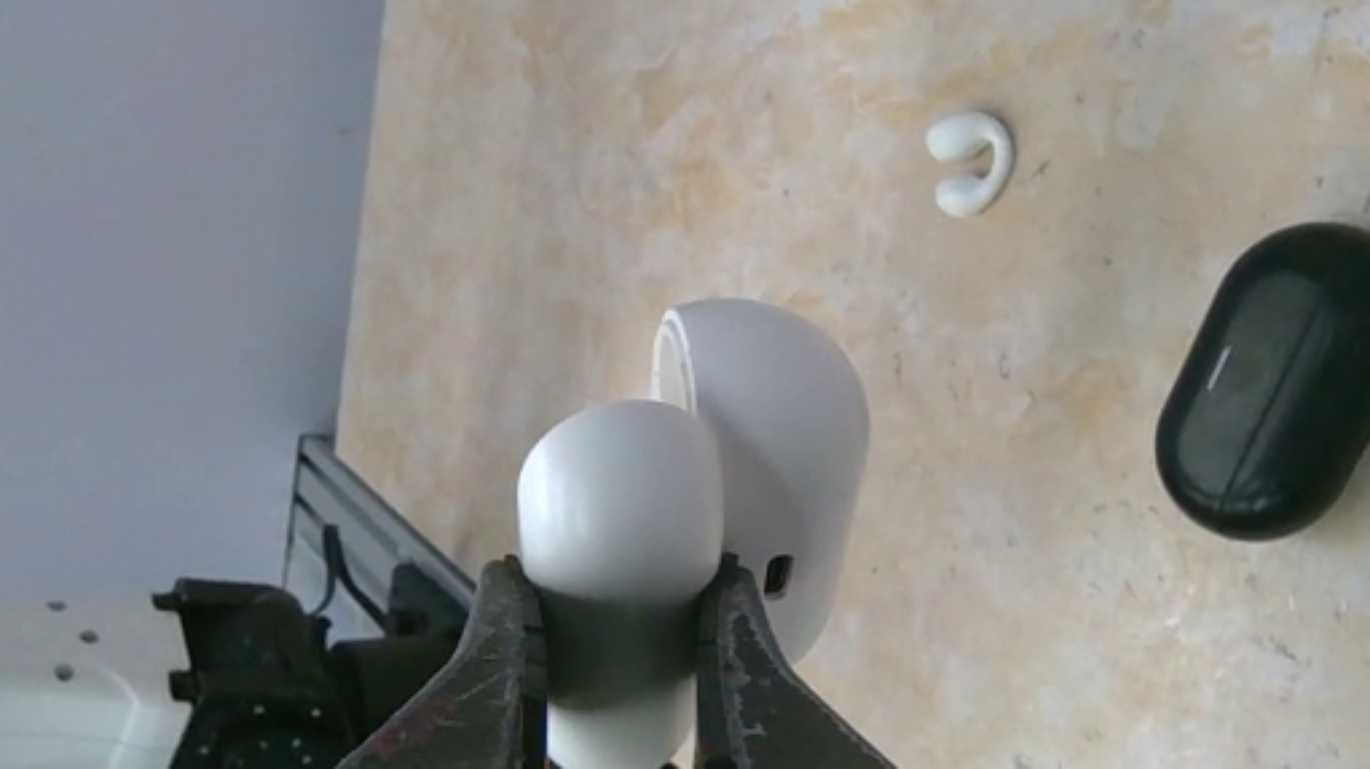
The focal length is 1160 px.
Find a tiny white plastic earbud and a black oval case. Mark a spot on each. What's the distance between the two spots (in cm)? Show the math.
Tiny white plastic earbud: at (966, 135), depth ≈ 31.4 cm
Black oval case: at (1306, 344), depth ≈ 22.4 cm
Difference across the image ≈ 7.6 cm
Depth difference = 31.4 - 22.4 = 9.0 cm
Total distance = √(difference across the image² + depth difference²) = √(7.6² + 9.0²) = 11.8 cm
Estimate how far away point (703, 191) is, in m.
0.43
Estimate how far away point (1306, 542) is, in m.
0.24
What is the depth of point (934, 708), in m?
0.33
